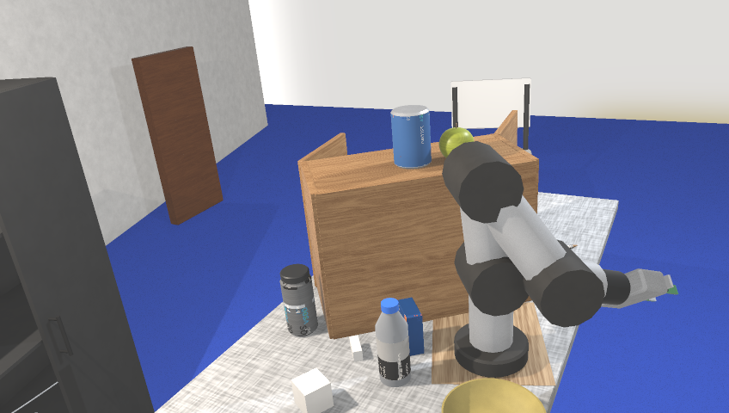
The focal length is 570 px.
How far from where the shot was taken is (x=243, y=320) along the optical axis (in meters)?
2.65

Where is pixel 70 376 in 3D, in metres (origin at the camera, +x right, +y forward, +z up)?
(-0.817, 1.578, -0.471)

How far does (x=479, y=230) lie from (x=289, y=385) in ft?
1.45

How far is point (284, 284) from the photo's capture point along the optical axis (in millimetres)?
1119

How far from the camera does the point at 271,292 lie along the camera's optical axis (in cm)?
286.1

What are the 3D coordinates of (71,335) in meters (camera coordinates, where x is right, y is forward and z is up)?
(-0.815, 1.583, -0.358)

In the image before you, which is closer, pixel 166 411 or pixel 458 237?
pixel 166 411

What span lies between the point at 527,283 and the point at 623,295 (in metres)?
0.18

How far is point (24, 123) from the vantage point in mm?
1421

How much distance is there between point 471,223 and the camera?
919 mm

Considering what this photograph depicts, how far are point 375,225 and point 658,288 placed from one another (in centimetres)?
49.5

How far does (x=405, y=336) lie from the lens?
97.0 centimetres

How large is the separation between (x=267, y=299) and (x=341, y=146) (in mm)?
1610

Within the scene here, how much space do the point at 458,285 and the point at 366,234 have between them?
0.761 ft

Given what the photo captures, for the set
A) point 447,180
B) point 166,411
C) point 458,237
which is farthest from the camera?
point 458,237

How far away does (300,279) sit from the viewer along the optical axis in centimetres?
110.9

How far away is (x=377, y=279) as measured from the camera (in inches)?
43.76

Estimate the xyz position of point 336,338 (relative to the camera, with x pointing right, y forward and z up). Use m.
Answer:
(-0.056, 1.143, -0.265)

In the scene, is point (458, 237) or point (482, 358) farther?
point (458, 237)

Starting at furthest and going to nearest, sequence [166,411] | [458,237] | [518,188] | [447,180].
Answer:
1. [458,237]
2. [166,411]
3. [447,180]
4. [518,188]

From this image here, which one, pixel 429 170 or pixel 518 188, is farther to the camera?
pixel 429 170

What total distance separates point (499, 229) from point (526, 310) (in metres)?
0.36

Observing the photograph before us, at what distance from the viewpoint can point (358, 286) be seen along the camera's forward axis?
43.64 inches
